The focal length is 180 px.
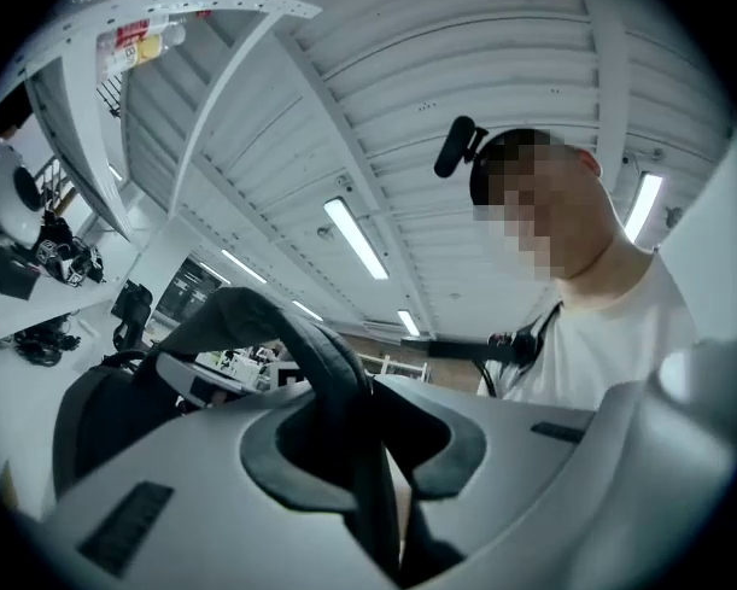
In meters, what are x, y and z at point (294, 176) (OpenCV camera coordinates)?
(-0.818, -1.328, 1.729)

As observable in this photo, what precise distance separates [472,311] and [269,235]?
3796 millimetres

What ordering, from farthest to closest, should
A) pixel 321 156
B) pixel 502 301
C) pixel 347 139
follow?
1. pixel 502 301
2. pixel 321 156
3. pixel 347 139

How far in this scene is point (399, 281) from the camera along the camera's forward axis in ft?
9.87

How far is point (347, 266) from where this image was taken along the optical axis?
309.3 centimetres

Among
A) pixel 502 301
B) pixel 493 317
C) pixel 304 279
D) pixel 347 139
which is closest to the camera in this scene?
pixel 347 139

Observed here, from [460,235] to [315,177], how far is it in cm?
167.8

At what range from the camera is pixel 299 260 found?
327.6 centimetres

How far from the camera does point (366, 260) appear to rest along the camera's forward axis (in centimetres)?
212.3

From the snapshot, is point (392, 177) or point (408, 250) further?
point (408, 250)

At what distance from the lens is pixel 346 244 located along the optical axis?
2564 mm

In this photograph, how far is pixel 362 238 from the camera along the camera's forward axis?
181.9 cm

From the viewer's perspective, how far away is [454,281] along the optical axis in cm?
252.7

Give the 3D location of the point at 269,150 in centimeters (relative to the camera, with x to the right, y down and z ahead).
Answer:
(-103.8, -153.7, 146.0)

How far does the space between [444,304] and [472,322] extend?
88.4 cm

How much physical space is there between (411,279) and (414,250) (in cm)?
46.5

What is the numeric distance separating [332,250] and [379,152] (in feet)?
5.68

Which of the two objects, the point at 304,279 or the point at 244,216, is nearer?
the point at 244,216

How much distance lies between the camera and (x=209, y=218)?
111.43 inches

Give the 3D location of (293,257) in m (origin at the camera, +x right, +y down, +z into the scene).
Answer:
(-1.379, -0.691, 3.161)

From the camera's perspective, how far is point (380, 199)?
1.61 meters

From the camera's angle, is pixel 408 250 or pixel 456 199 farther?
pixel 408 250

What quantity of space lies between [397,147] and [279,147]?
1.20 m
